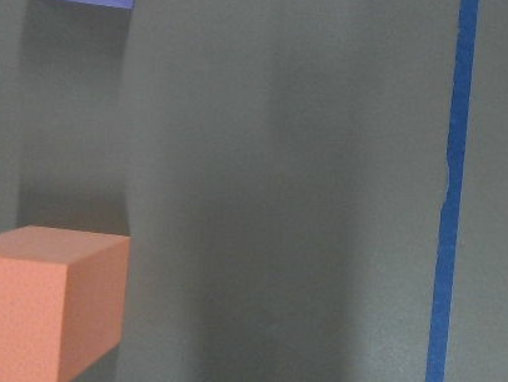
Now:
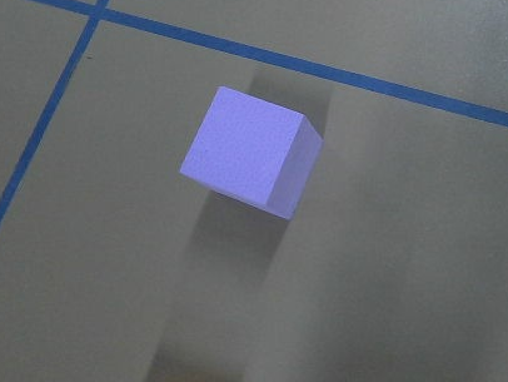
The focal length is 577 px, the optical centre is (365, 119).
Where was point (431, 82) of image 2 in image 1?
out of view
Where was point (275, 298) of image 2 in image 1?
[139, 100]
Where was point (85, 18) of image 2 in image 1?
out of view
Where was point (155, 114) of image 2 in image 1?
out of view
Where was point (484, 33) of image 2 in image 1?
out of view
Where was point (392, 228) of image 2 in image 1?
out of view
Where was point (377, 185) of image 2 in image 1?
out of view
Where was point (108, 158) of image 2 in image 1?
out of view
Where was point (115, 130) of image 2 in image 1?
out of view
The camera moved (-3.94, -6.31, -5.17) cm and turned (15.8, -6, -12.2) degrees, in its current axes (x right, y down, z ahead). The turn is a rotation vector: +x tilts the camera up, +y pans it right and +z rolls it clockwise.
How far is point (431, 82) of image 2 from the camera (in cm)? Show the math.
Match in image 1: out of view, so can't triangulate
Estimated depth: about 42.0 cm
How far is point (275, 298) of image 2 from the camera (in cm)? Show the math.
Match in image 1: (139, 100)
Lens distortion: small
With the camera's turn undone = (139, 100) rotated by (-15.8, 6, 12.2) degrees = (195, 218)
Disparity in x = 195 - 275 = -80 px
Pixels from centre = 195 - 365 = -170 px
Depth = (focal length * move right - pixels from centre * move ahead) / disparity = (577 * (-3.94) - (-170) * (-5.17)) / (-80) = (-2273.38 - 878.9) / (-80) = -3152.28 / (-80) = 39.4 cm
